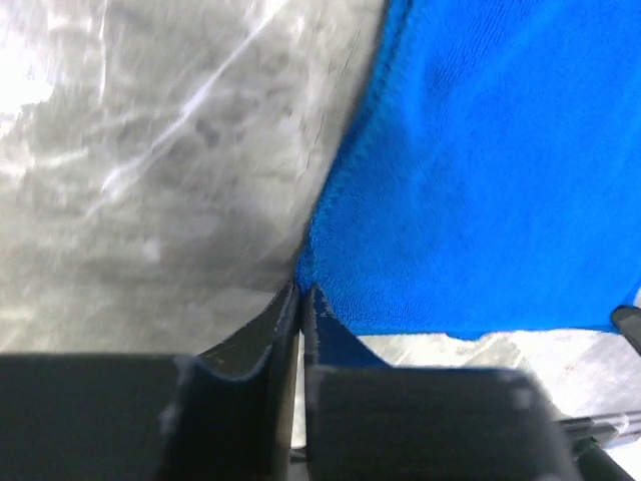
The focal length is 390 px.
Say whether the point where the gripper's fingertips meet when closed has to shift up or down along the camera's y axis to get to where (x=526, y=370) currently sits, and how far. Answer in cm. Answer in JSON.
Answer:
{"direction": "down", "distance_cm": 8.0}

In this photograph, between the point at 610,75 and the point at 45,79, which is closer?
the point at 45,79

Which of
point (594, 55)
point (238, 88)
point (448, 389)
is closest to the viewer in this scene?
point (448, 389)

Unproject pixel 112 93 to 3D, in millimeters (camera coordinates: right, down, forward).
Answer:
(-51, -37, 96)

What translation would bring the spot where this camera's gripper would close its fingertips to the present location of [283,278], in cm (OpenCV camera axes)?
(-0.7, -0.4, -0.1)

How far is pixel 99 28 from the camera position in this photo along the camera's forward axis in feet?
0.289

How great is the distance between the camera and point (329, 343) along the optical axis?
87 mm

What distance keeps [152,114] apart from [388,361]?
6.45 inches

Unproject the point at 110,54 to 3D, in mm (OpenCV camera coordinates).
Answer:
(-49, -44, 92)

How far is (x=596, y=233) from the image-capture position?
23.0 centimetres

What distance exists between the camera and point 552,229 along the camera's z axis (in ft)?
0.678

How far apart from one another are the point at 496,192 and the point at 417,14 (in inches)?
3.42

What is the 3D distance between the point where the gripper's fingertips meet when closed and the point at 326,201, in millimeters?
35

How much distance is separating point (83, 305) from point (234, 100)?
0.077m

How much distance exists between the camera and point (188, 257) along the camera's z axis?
0.417 ft

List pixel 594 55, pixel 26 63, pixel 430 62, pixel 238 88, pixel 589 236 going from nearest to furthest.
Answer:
1. pixel 26 63
2. pixel 238 88
3. pixel 430 62
4. pixel 594 55
5. pixel 589 236

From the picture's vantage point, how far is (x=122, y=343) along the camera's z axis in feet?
0.435

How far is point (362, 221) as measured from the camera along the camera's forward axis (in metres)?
0.149

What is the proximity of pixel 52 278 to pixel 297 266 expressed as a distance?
0.256 ft

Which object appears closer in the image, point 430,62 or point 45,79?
point 45,79

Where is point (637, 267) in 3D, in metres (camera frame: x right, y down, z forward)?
(0.229, 0.017, 0.278)

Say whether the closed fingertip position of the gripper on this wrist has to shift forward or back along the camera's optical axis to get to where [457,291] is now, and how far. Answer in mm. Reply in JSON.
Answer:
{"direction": "forward", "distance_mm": 46}

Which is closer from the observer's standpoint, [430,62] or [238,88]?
[238,88]

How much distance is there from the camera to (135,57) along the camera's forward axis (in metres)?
0.094

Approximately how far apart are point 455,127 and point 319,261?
0.071 meters

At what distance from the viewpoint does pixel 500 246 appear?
0.193 meters

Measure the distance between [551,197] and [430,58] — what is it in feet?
0.354
